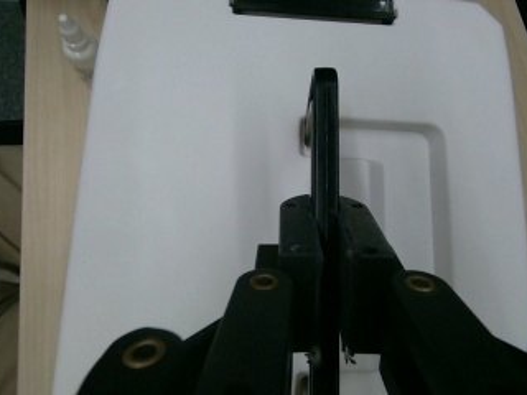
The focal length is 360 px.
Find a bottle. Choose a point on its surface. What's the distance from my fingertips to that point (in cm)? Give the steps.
Where the fingertips would meet: at (312, 225), depth ≈ 11.2 cm
Bottle: at (79, 45), depth ≈ 30.8 cm
Ahead = object depth − fingertip depth = 30.8 − 11.2 = 19.6 cm
Right of the fingertips ≈ -18.6 cm
Down from the fingertips ≈ -14.2 cm
Total distance = √(ahead² + right² + down²) = √(19.6² + (-18.6)² + (-14.2)²) = 30.5 cm
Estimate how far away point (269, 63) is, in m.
0.142
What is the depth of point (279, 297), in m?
0.067
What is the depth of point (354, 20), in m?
0.146
